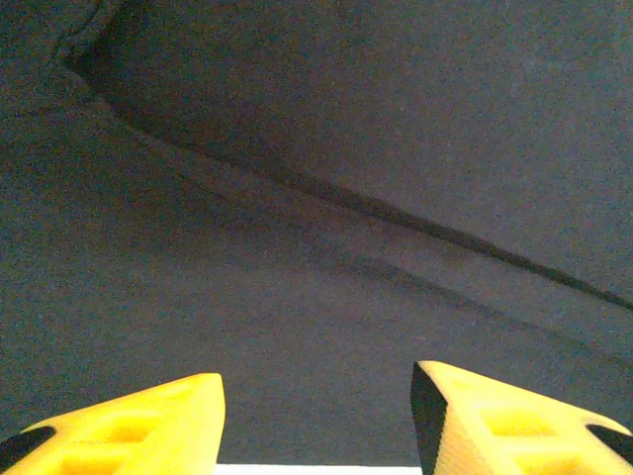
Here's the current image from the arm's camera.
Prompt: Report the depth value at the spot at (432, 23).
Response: About 13 cm

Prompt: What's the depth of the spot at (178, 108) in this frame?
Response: About 12 cm

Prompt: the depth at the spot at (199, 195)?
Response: About 13 cm

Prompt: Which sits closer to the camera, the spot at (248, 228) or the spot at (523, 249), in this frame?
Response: The spot at (248, 228)

